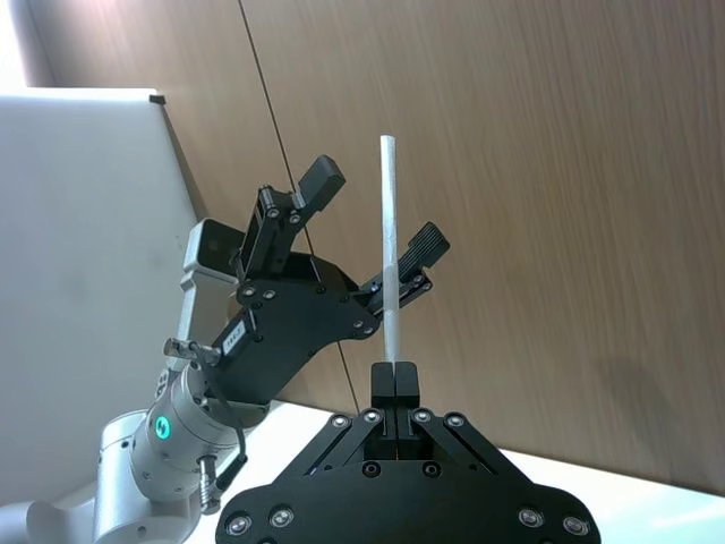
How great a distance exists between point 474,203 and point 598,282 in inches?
5.96

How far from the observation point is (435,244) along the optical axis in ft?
0.762

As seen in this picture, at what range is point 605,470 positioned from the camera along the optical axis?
479 millimetres

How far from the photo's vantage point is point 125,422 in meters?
0.318

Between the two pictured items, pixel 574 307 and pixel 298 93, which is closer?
pixel 574 307

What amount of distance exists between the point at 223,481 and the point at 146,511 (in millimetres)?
76

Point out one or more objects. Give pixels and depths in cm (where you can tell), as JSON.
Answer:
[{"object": "straw", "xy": [387, 226]}, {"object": "wooden wall", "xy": [566, 169], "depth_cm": 41.6}]

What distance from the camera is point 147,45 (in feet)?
2.957

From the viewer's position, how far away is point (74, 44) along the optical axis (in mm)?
1176

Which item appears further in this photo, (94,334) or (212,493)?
(94,334)

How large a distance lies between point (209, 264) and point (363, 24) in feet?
1.224

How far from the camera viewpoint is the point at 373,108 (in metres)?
0.553

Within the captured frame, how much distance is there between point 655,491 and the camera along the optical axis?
0.433 meters

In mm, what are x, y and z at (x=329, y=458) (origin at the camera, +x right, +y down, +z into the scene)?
(-11, 57, 136)

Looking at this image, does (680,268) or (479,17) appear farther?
(479,17)

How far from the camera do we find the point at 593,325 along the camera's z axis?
0.443m

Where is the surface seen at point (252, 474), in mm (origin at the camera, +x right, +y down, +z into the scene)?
(-176, 317, 693)

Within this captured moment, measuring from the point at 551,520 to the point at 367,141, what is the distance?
52.8 cm
